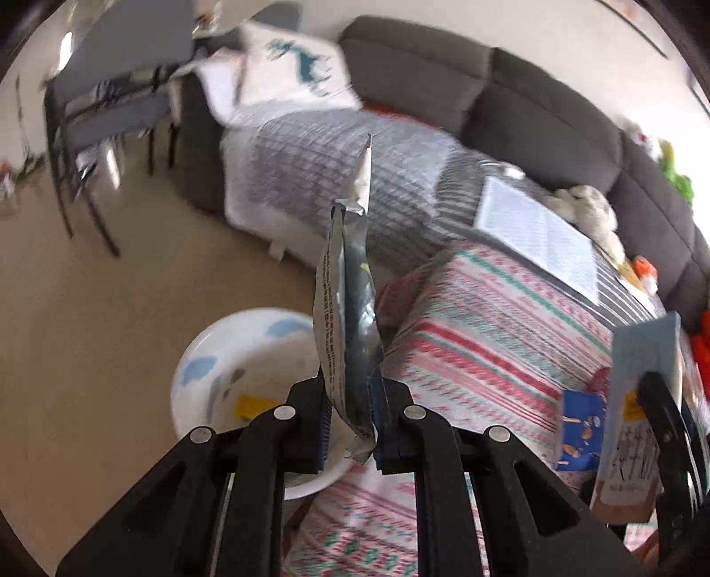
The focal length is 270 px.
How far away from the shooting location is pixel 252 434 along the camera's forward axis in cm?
6.6

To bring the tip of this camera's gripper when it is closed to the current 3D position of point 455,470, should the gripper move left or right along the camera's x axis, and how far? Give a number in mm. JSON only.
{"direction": "right", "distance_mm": 26}

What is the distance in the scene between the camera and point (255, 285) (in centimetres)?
67.8

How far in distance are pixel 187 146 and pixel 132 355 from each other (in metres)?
0.63

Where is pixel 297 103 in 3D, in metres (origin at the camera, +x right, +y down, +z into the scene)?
(-0.136, -0.499, 0.582)

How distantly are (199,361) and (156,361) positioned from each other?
0.39m

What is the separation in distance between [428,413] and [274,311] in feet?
0.75

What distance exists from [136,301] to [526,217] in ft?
3.09

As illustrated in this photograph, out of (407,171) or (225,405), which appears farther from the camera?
(407,171)

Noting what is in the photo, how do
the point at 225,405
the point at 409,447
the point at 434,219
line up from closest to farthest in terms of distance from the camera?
the point at 409,447 < the point at 225,405 < the point at 434,219

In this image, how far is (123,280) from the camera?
59.9 cm

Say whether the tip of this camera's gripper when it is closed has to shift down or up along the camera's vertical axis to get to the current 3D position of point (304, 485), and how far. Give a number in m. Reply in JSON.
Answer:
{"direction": "down", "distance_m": 0.121}

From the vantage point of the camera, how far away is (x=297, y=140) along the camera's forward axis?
1.632 feet

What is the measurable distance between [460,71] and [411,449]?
1.05m

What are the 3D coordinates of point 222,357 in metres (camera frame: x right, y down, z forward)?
(-0.145, 0.073, 0.283)

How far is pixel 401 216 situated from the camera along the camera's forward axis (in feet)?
1.57

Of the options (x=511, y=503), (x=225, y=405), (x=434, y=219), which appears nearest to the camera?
(x=511, y=503)

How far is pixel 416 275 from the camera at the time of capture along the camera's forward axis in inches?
18.85

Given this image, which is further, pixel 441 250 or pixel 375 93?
pixel 375 93

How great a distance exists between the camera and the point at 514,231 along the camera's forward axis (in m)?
0.41

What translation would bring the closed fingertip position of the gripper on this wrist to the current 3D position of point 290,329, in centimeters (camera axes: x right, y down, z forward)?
(-6.3, 0.3, 16.0)

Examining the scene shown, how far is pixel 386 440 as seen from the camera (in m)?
0.07

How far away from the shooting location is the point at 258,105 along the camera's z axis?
54.1 centimetres

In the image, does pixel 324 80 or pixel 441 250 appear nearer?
pixel 441 250

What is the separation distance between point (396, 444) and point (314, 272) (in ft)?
2.23

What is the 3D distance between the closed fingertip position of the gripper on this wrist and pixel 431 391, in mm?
154

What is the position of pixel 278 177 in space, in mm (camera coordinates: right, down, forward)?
(-157, -258, 554)
